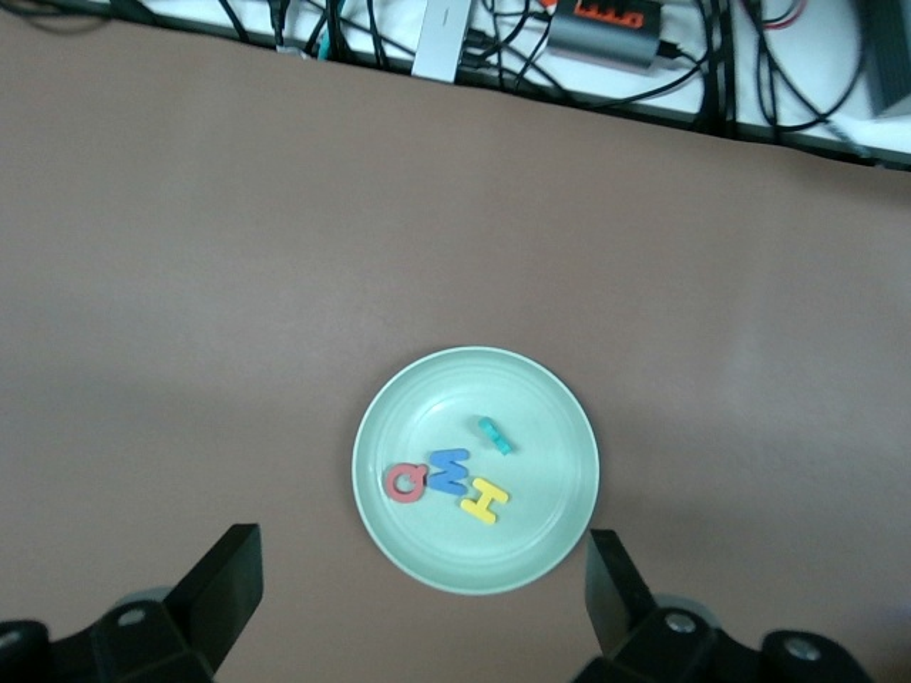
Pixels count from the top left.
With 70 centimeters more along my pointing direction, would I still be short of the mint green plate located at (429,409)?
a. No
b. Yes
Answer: a
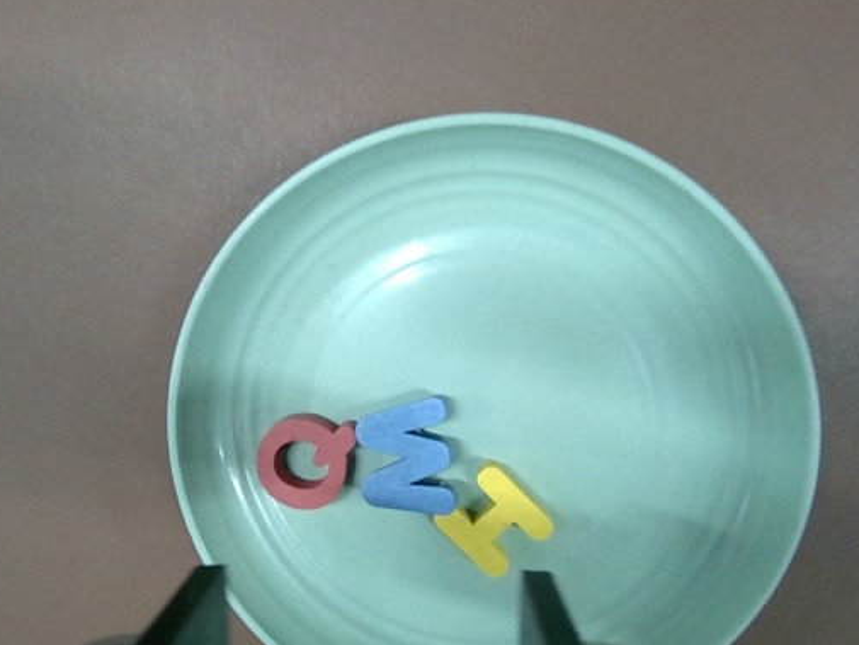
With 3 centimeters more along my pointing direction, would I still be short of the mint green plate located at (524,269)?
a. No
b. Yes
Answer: b
